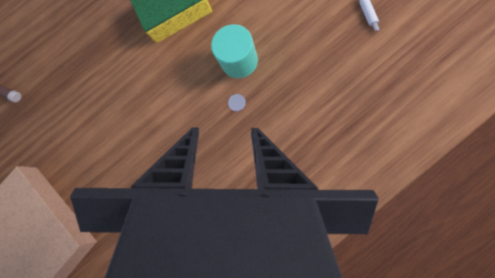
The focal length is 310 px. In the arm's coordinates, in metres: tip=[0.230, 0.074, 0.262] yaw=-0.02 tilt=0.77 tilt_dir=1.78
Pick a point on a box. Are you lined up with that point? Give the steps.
Box: pixel (17, 249)
Going straight down, the gripper lands at: (260, 158)
Error right in the image ≈ -0.291 m
Error up in the image ≈ -0.107 m
Image right, in the arm's axes = (cos(yaw), sin(yaw)) = (cos(-0.02), sin(-0.02)) = (1.000, -0.020)
Image up, in the arm's axes = (-sin(yaw), cos(yaw)) = (0.020, 1.000)
Move = error right · image right + error up · image up = -0.291 · (1.000, -0.020) + (-0.107) · (0.020, 1.000) = (-0.293, -0.101) m
Goal = tip + move = (0.230, 0.074) + (-0.293, -0.101) = (-0.063, -0.027) m
Distance to move = √((-0.293)² + (-0.101)²) = 0.310 m
Lined up (within 0.02 m)? 0.310 ≥ 0.02, so no
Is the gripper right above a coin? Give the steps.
Coin: pixel (237, 102)
Going straight down, the gripper lands at: (260, 158)
Error right in the image ≈ -0.027 m
Error up in the image ≈ 0.070 m
Image right, in the arm's axes = (cos(yaw), sin(yaw)) = (cos(-0.02), sin(-0.02)) = (1.000, -0.020)
Image up, in the arm's axes = (-sin(yaw), cos(yaw)) = (0.020, 1.000)
Move = error right · image right + error up · image up = -0.027 · (1.000, -0.020) + 0.070 · (0.020, 1.000) = (-0.026, 0.071) m
Goal = tip + move = (0.230, 0.074) + (-0.026, 0.071) = (0.204, 0.145) m
Distance to move = √((-0.026)² + 0.071²) = 0.076 m
Lined up (within 0.02 m)? 0.076 ≥ 0.02, so no
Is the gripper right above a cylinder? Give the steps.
Cylinder: pixel (235, 51)
Going straight down, the gripper lands at: (260, 158)
Error right in the image ≈ -0.019 m
Error up in the image ≈ 0.118 m
Image right, in the arm's axes = (cos(yaw), sin(yaw)) = (cos(-0.02), sin(-0.02)) = (1.000, -0.020)
Image up, in the arm's axes = (-sin(yaw), cos(yaw)) = (0.020, 1.000)
Move = error right · image right + error up · image up = -0.019 · (1.000, -0.020) + 0.118 · (0.020, 1.000) = (-0.017, 0.118) m
Goal = tip + move = (0.230, 0.074) + (-0.017, 0.118) = (0.213, 0.192) m
Distance to move = √((-0.017)² + 0.118²) = 0.119 m
Lined up (within 0.02 m)? 0.119 ≥ 0.02, so no
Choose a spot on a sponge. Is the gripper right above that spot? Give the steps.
Sponge: pixel (170, 4)
Going straight down, the gripper lands at: (260, 158)
Error right in the image ≈ -0.110 m
Error up in the image ≈ 0.202 m
Image right, in the arm's axes = (cos(yaw), sin(yaw)) = (cos(-0.02), sin(-0.02)) = (1.000, -0.020)
Image up, in the arm's axes = (-sin(yaw), cos(yaw)) = (0.020, 1.000)
Move = error right · image right + error up · image up = -0.110 · (1.000, -0.020) + 0.202 · (0.020, 1.000) = (-0.106, 0.204) m
Goal = tip + move = (0.230, 0.074) + (-0.106, 0.204) = (0.124, 0.278) m
Distance to move = √((-0.106)² + 0.204²) = 0.230 m
Lined up (within 0.02 m)? 0.230 ≥ 0.02, so no
